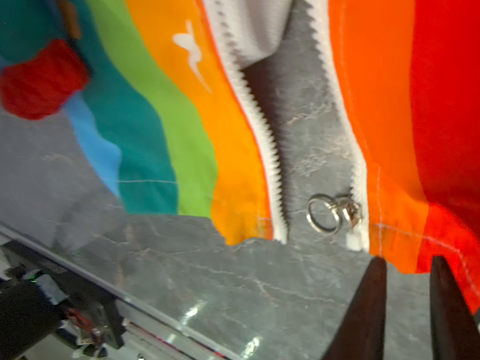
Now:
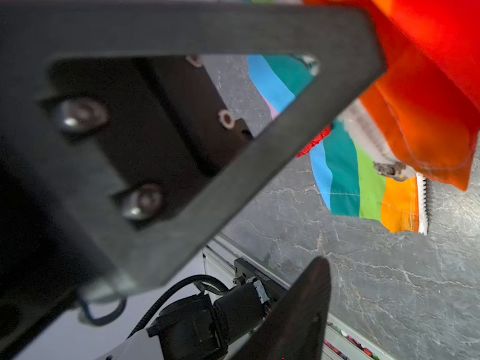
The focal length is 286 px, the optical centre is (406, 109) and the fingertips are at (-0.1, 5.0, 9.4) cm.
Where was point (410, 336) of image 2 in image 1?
[270, 347]
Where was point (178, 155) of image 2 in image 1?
out of view
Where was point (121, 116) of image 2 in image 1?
out of view
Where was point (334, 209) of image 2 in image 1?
[130, 204]
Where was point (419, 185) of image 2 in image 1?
[269, 181]
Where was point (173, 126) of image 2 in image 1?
out of view
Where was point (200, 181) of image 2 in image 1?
out of view
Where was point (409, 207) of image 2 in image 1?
[256, 209]
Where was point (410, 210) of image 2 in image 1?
[257, 213]
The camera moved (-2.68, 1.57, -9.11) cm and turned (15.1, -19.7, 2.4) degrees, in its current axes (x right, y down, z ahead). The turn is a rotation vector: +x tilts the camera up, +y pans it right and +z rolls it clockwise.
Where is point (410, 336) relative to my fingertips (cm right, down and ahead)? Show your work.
In image 1: (270, 347)
Lens distortion: small
Without the rotation = (270, 347) rotated by (-15.1, 19.7, -2.4) degrees = (368, 478)
Parallax in y = 478 - 336 = 142 px
Pixels from centre = 478 - 109 = 369 px
Depth = (focal length × move down - pixels from centre × move ahead) / parallax = (286 × 1.57 - 369 × (-9.11)) / 142 = (449.02 - (-3361.59)) / 142 = 3810.61 / 142 = 26.8 cm
Right of the camera ≈ 0.3 cm
Down from the camera ≈ 19.9 cm
Offset = (right, down, depth) - fingertips = (0.3, 19.9, 26.8) - (-0.1, 5.0, 9.4) = (0.4, 14.9, 17.4) cm
Between the fingers? no
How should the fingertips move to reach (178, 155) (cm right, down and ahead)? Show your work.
In image 1: out of view, so can't triangulate
Depth by eye ≈ 7.5 cm
Right of the camera = (x - centre x) × depth / focal length = (178 - 406) × 7.5 / 286 = -6.0 cm
Down from the camera = (y - centre y) × depth / focal length = (155 - 109) × 7.5 / 286 = 1.2 cm
Offset = (right, down, depth) - fingertips = (-6.0, 1.2, 7.5) - (-0.1, 5.0, 9.4) = (-5.9, -3.8, -1.9) cm
Between the fingers? no
